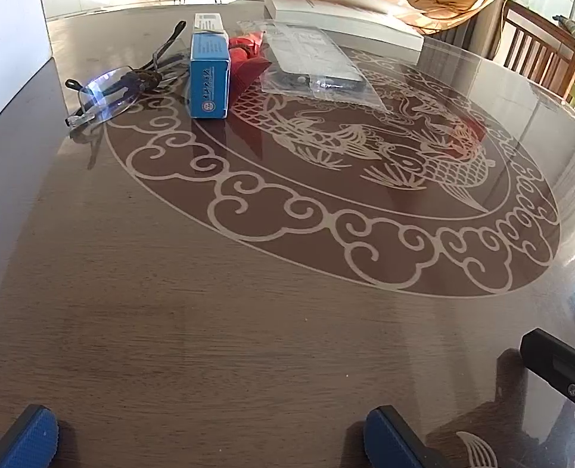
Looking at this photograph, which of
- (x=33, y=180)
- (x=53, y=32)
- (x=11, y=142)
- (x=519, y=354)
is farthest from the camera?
(x=53, y=32)

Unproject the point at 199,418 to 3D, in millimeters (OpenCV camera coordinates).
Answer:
(-27, 59, 104)

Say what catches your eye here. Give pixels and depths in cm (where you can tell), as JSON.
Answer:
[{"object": "round glass-topped table", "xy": [217, 320]}, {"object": "blue box", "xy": [209, 76], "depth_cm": 19.7}, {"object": "flat white box", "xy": [341, 10], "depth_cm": 44.7}, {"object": "red pouch", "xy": [246, 61], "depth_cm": 22.5}, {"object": "clear plastic bag", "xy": [311, 61]}]

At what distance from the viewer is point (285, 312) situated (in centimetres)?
13.7

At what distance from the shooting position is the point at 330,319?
0.456 ft

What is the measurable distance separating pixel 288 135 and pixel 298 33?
0.661 feet

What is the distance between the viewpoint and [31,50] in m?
0.258

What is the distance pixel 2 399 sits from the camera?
0.090 meters

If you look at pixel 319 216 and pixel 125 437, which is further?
pixel 319 216

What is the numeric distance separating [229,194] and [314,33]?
0.287 m

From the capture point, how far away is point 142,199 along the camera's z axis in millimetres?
167

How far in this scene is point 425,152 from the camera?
24.4cm

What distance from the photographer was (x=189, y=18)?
415 mm

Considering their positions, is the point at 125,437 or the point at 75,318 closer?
the point at 125,437

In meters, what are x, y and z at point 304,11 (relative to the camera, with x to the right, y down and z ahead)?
(0.038, -0.288, 0.413)

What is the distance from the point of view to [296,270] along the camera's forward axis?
0.152m

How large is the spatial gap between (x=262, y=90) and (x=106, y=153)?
5.06 inches

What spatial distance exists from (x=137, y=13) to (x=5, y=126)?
0.334m
